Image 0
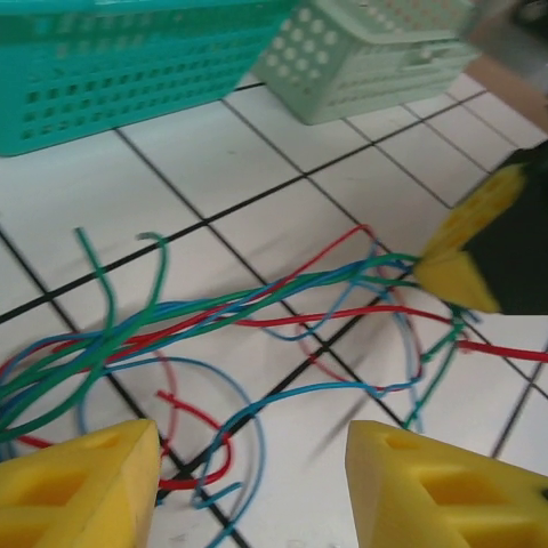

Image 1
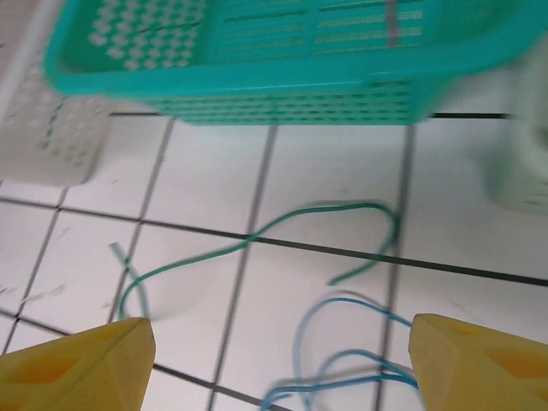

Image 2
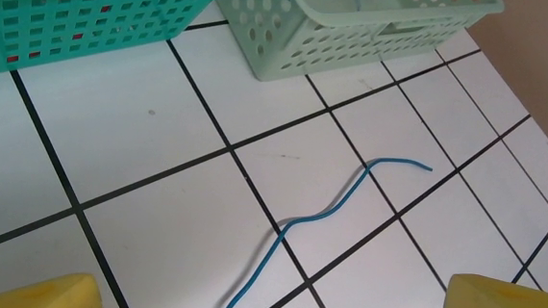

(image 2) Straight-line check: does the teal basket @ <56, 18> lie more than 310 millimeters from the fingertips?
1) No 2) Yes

1

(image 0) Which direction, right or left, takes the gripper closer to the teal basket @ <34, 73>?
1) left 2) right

1

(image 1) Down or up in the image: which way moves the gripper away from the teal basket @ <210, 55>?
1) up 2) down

2

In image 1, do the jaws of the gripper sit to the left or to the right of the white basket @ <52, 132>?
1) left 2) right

2

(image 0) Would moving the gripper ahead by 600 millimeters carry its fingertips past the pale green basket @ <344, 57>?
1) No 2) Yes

2

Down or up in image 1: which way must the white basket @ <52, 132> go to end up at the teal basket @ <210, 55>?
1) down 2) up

2

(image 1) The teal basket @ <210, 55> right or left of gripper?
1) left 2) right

1

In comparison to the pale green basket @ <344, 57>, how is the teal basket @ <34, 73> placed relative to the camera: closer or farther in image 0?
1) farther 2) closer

2

